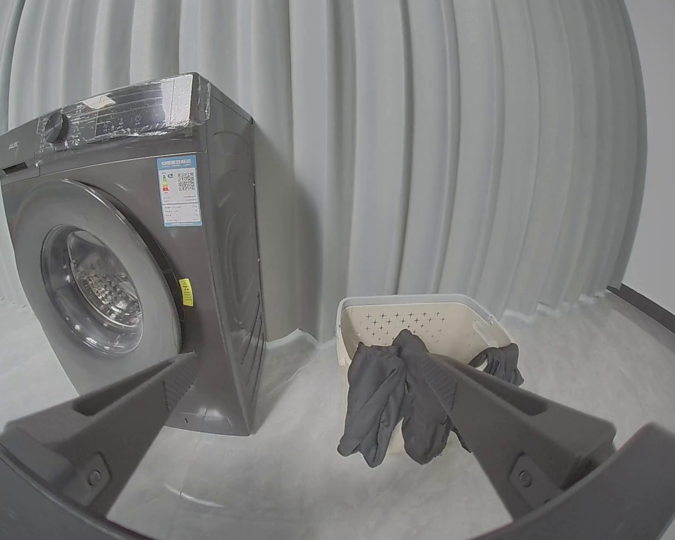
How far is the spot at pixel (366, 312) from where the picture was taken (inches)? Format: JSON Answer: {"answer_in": 26.8}
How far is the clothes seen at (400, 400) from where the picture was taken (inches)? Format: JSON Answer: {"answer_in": 16.4}
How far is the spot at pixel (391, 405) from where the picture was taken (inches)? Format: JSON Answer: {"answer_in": 16.3}
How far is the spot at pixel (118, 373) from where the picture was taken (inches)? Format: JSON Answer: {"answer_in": 16.7}
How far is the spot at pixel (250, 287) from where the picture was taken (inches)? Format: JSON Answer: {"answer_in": 25.8}
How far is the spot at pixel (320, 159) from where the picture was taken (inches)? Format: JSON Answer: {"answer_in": 27.8}
